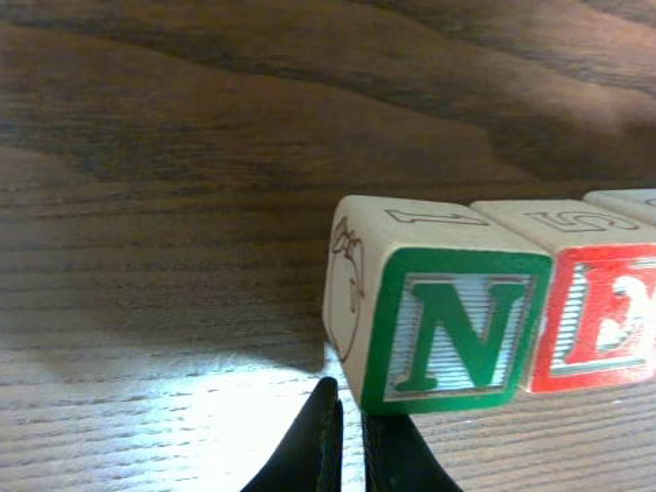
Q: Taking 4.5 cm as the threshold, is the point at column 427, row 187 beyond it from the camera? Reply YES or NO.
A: YES
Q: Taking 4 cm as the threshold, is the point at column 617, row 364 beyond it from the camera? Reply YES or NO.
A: YES
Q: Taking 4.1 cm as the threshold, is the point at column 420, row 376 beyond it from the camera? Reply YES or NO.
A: YES
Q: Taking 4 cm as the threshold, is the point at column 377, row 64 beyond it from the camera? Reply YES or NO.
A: YES
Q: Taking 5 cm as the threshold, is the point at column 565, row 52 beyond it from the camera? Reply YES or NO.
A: YES
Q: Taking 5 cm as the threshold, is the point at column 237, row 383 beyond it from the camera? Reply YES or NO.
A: YES
